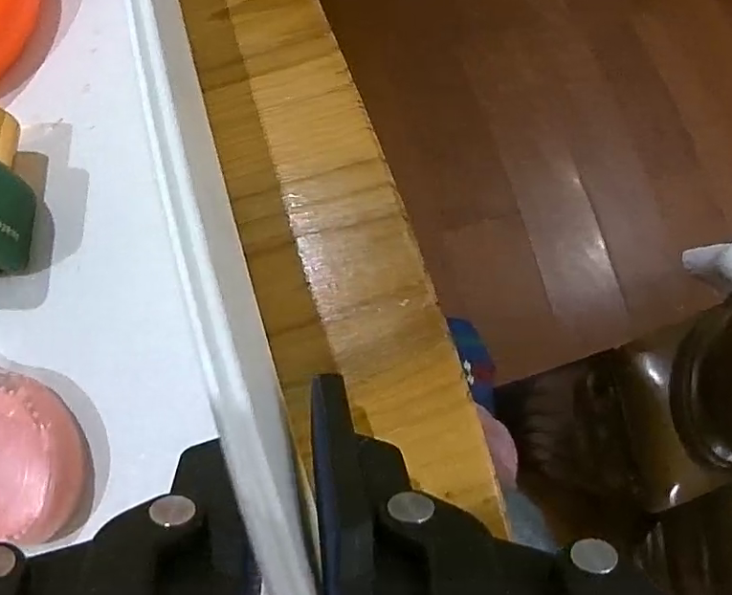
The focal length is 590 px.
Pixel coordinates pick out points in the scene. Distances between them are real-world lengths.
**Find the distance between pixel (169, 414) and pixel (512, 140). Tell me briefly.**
Around 822 mm.

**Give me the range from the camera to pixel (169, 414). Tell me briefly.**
Estimated at 138 mm.

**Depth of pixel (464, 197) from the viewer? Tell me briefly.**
Pixel (464, 197) sits about 845 mm away.

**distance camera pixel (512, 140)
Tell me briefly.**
About 865 mm from the camera.

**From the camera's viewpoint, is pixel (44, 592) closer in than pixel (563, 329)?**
Yep

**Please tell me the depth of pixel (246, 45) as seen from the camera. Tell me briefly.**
Close to 163 mm.

